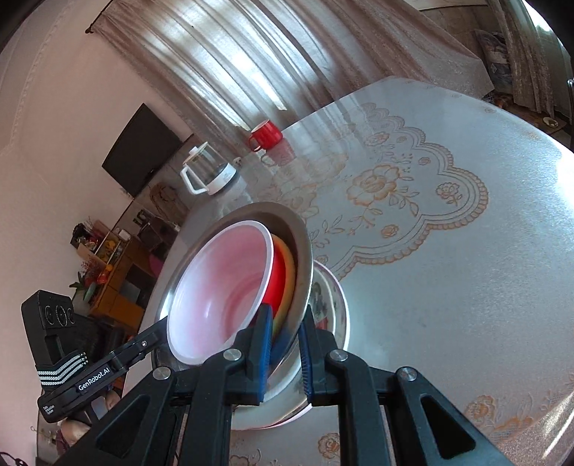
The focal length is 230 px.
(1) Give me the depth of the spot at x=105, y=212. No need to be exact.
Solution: 236 centimetres
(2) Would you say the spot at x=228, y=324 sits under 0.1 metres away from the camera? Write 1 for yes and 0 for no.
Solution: 0
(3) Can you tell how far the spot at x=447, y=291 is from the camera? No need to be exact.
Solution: 16 centimetres
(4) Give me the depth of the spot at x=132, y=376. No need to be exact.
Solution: 36 centimetres
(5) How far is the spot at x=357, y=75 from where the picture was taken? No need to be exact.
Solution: 139 centimetres
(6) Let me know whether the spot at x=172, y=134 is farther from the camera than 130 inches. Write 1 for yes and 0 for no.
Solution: 0
